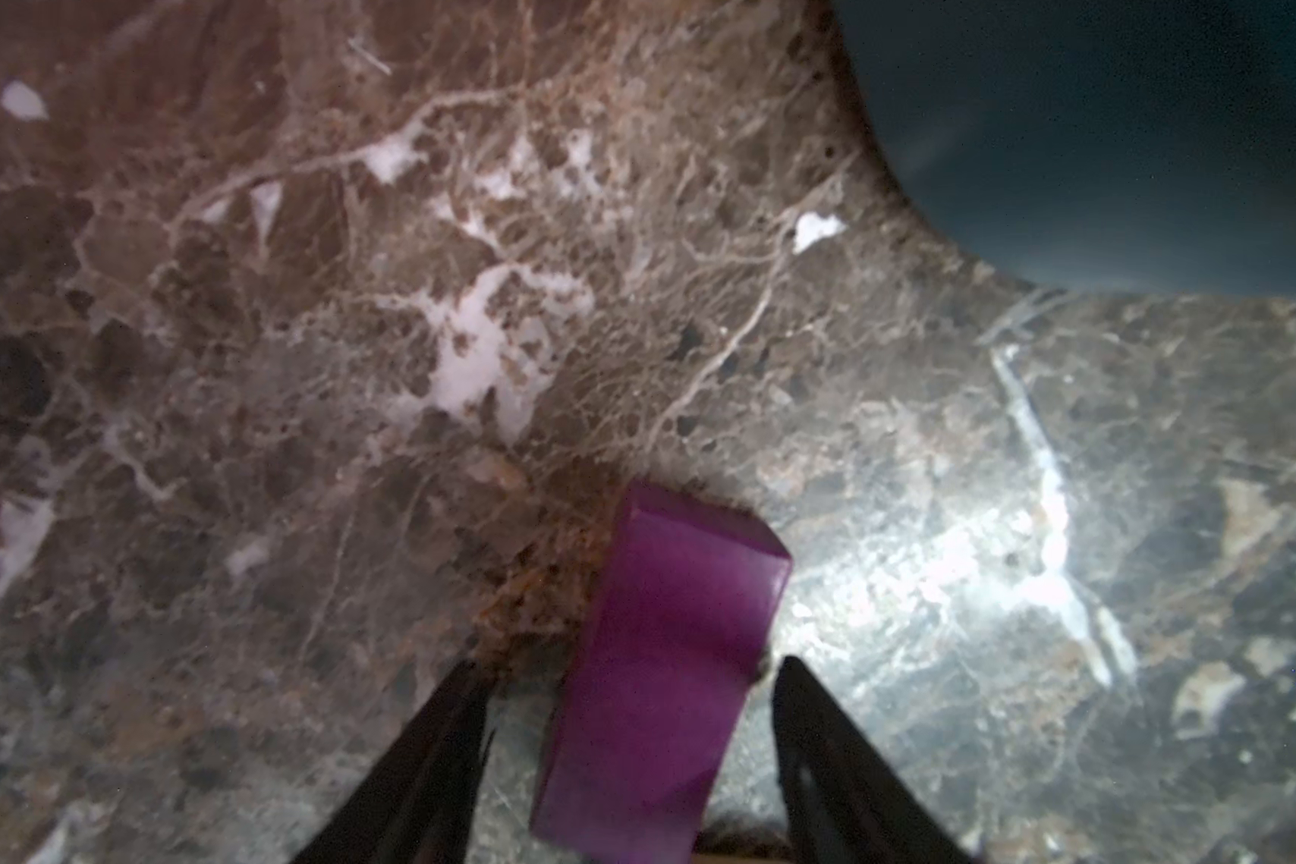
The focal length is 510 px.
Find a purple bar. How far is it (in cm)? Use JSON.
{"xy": [662, 672], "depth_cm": 8.5}
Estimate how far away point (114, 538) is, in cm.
9.5
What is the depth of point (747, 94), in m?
0.09
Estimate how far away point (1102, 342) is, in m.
0.10
